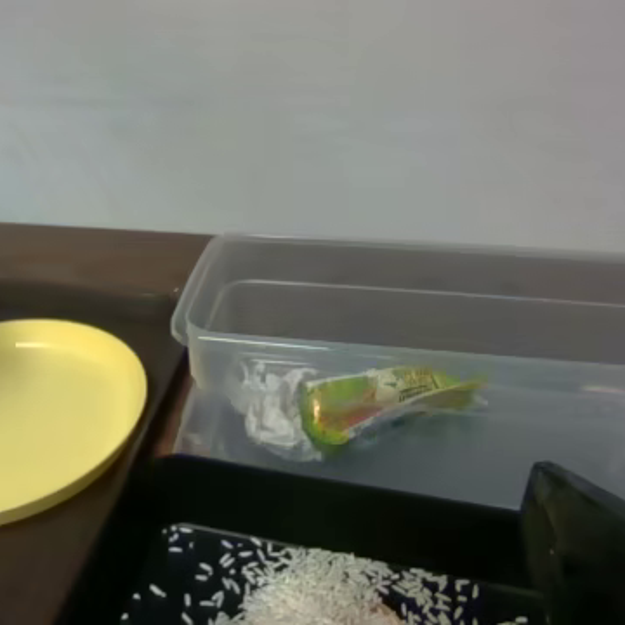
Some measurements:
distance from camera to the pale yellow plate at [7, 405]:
367 millimetres
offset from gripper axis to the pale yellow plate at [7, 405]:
left 148 millimetres; down 138 millimetres
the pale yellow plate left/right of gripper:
left
